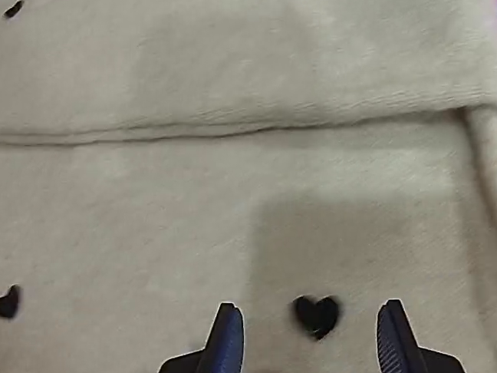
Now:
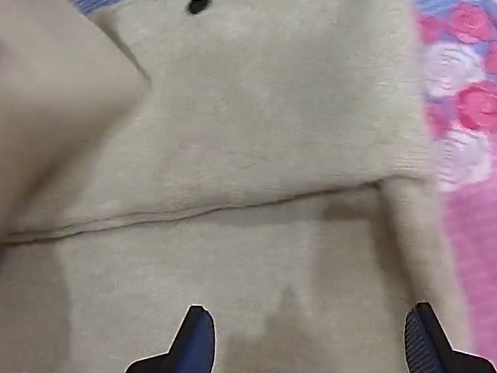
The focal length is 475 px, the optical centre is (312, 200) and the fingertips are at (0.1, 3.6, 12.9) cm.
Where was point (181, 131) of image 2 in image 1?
[234, 43]
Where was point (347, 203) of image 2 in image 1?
[422, 130]
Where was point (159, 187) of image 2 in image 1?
[204, 97]
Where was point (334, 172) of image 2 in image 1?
[411, 96]
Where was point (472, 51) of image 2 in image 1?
out of view
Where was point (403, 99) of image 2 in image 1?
[487, 35]
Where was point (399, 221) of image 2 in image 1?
[485, 151]
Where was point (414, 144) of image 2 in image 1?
out of view
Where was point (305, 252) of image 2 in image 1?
[373, 175]
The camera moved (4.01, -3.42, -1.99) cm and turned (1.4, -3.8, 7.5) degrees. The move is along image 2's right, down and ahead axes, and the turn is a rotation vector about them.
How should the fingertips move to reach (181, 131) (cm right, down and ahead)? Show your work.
Match in image 1: (234, 43)
Lens distortion: small
Corrected for the turn = (234, 43) rotated by (-1.4, 3.8, -7.5) degrees = (248, 66)
Shift in x = 248 - 181 = 67 px
Pixels from centre = 248 - 312 = -64 px
Depth = (focal length * move right - pixels from centre * move ahead) / shift = (475 * 4.01 - (-64) * (-1.99)) / 67 = (1904.75 - 127.36) / 67 = 1777.39 / 67 = 26.5 cm
Right of the camera ~ -7.5 cm
Down from the camera ~ -4.0 cm
Offset = (right, down, depth) - fingertips = (-7.5, -4.0, 26.5) - (0.1, 3.6, 12.9) = (-7.6, -7.6, 13.6) cm
If I closed now, would that point be between the fingertips? no
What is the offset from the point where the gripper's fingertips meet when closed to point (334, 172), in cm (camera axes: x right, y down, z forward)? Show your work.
Match in image 1: (411, 96)
Lens distortion: small
Corrected for the turn = (411, 96) rotated by (-1.4, 3.8, -7.5) degrees = (430, 92)
Shift in x = 430 - 334 = 96 px
Pixels from centre = 430 - 312 = 118 px
Depth = (focal length * move right - pixels from centre * move ahead) / shift = (475 * 4.01 - 118 * (-1.99)) / 96 = (1904.75 - (-234.82)) / 96 = 2139.57 / 96 = 22.3 cm
Right of the camera = (x - centre x) * depth / focal length = (334 - 312) * 22.3 / 475 = 1.0 cm
Down from the camera = (y - centre y) * depth / focal length = (172 - 200) * 22.3 / 475 = -1.3 cm
Offset = (right, down, depth) - fingertips = (1.0, -1.3, 22.3) - (0.1, 3.6, 12.9) = (0.9, -4.9, 9.4) cm
If I closed now, would that point be between the fingertips? no
